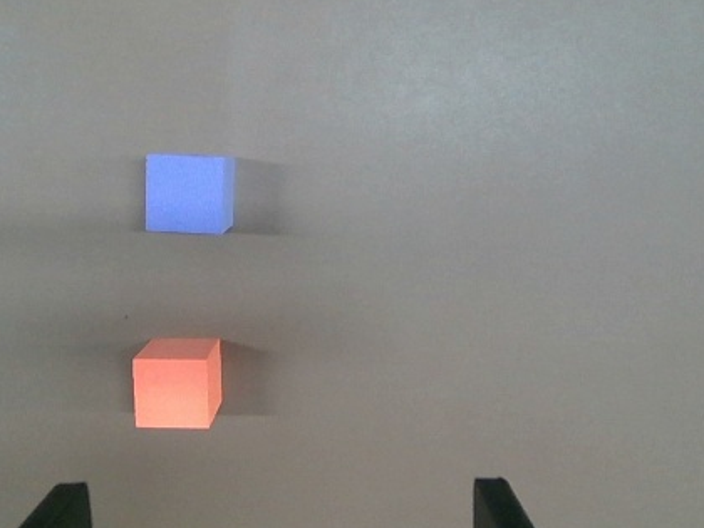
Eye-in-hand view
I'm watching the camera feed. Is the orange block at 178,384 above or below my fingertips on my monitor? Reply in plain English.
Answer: In the image, the orange block at 178,384 is above the fingertips.
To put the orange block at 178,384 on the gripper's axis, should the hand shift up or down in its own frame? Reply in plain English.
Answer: In the tool frame, pointing straight at the orange block at 178,384 requires the gripper to move down.
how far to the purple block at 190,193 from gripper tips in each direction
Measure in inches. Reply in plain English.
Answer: That's 3.6 inches to the left, 2.7 inches up and 13.8 inches forward.
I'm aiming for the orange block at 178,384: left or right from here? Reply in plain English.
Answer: For the orange block at 178,384, it's left.
